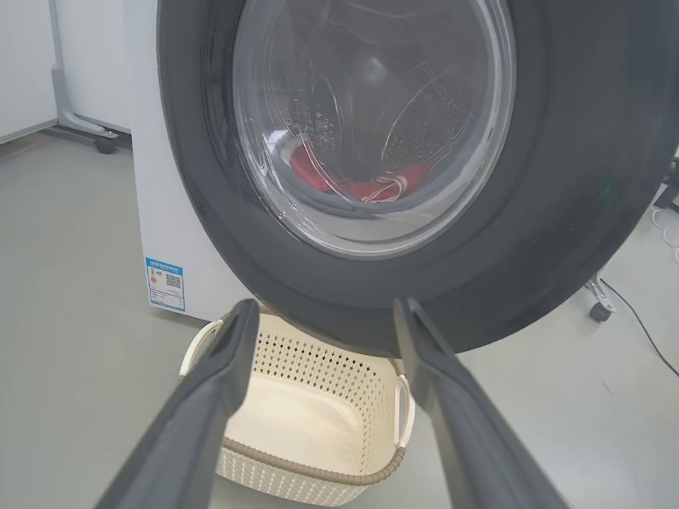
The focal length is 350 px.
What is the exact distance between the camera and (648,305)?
4.192 feet

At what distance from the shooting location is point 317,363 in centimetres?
57.2

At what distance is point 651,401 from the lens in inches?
33.35

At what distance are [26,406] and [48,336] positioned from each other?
133 millimetres

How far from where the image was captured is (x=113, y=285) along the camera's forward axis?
672 millimetres

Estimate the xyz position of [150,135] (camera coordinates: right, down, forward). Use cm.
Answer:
(-25.5, -16.2, 45.9)

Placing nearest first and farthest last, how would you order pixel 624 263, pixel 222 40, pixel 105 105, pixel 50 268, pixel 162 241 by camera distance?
pixel 222 40, pixel 162 241, pixel 50 268, pixel 105 105, pixel 624 263

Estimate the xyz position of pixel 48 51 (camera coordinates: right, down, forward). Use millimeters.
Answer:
(-834, -587, 938)

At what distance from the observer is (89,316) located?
1.960 feet

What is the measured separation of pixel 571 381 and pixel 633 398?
172mm

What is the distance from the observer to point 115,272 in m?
0.70

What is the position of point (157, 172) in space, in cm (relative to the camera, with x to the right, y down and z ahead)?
(-26.1, -11.9, 48.7)

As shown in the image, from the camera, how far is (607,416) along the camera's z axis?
0.76m

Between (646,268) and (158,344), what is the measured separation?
1.98m

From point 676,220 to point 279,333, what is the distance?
124.82 inches

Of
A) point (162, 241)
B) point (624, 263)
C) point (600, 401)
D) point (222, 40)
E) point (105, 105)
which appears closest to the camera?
point (222, 40)

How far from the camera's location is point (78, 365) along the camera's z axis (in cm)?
51.6

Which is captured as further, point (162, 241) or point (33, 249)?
point (33, 249)

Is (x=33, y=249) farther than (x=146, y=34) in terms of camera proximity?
Yes

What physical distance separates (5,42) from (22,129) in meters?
0.23

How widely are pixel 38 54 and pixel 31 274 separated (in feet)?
2.31

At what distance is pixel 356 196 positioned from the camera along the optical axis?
50.1 centimetres
